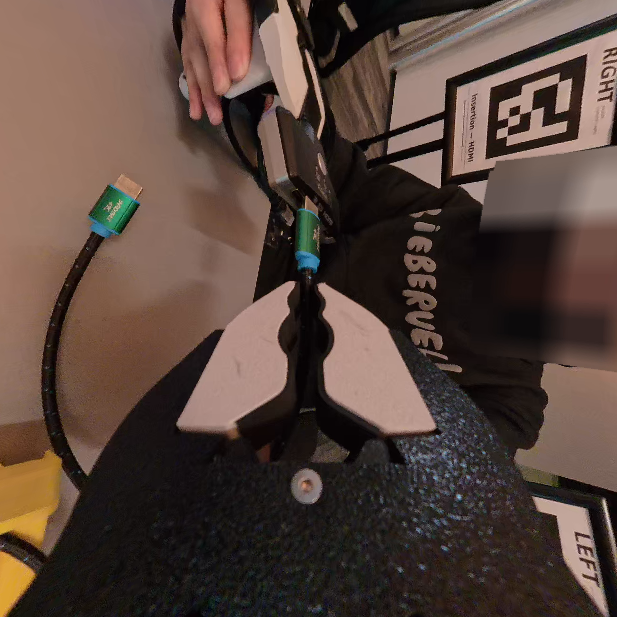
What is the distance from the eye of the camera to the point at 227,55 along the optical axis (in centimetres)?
17.5

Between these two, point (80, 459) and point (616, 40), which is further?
point (616, 40)

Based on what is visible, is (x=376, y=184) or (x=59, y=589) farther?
(x=376, y=184)

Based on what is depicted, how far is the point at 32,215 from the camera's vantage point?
0.173 meters

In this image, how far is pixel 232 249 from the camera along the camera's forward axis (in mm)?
315

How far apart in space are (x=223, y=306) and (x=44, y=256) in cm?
15.5

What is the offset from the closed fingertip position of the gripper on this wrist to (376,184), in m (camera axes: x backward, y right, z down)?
(-0.320, 0.121, -0.211)

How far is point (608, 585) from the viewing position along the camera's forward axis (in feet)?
1.407

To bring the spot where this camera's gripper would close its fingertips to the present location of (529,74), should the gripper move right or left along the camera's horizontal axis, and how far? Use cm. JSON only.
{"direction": "right", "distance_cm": 46.2}

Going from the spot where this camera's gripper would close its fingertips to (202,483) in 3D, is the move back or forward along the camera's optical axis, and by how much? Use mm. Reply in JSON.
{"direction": "back", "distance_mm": 94}

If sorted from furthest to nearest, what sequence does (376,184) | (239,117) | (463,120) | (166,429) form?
(463,120), (376,184), (239,117), (166,429)

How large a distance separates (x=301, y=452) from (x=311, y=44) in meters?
0.583

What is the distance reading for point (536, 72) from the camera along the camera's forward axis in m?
0.535

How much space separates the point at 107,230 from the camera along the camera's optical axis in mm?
189

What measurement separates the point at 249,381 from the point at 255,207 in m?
0.318

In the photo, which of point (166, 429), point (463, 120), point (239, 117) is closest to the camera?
point (166, 429)

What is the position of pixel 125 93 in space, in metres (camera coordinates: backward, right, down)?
(-0.216, -0.153, -0.179)

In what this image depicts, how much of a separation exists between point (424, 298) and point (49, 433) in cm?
45.6

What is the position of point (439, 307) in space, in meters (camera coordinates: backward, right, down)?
(-0.420, 0.212, -0.002)

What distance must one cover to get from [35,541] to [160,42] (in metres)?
0.385

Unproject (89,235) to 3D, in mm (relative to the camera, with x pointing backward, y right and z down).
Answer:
(-199, -169, -56)

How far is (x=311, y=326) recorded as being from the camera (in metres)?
0.135

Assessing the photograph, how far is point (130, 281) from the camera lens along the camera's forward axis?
0.735 feet

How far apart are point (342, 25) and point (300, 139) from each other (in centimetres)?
115.1

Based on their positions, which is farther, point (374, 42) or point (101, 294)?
point (374, 42)

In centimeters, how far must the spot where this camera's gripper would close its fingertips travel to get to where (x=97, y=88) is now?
23.5

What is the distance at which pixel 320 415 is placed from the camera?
0.250 feet
